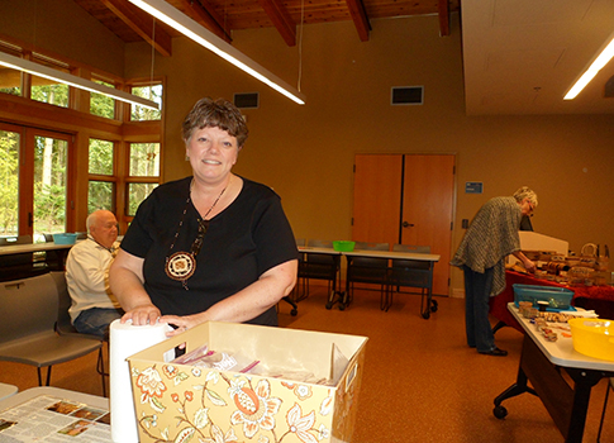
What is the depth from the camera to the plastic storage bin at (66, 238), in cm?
610.9
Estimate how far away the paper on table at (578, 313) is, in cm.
256.4
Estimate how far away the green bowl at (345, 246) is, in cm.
646.5
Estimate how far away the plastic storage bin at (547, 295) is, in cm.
275.5
